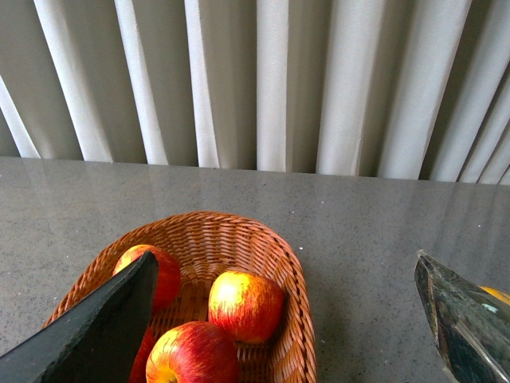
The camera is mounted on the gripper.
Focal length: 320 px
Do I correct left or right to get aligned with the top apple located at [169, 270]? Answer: My answer: left.
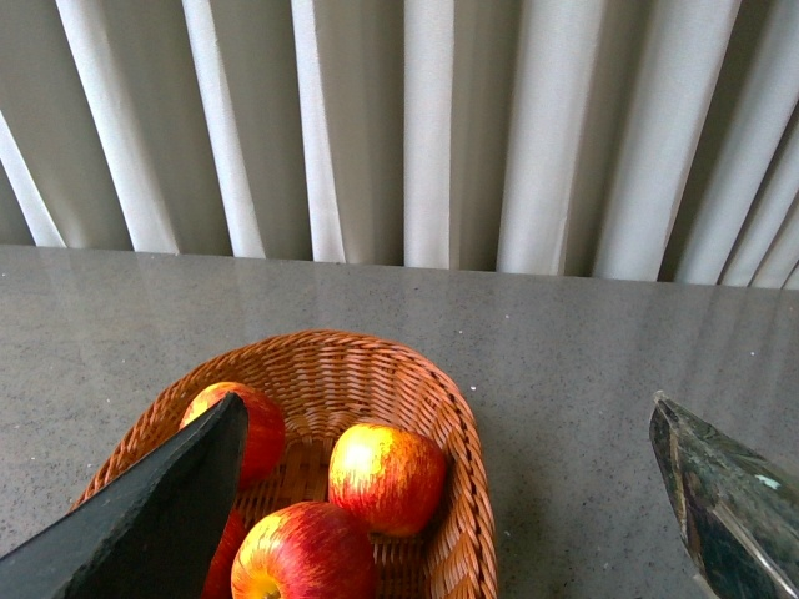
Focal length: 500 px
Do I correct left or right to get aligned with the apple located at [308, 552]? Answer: My answer: left.
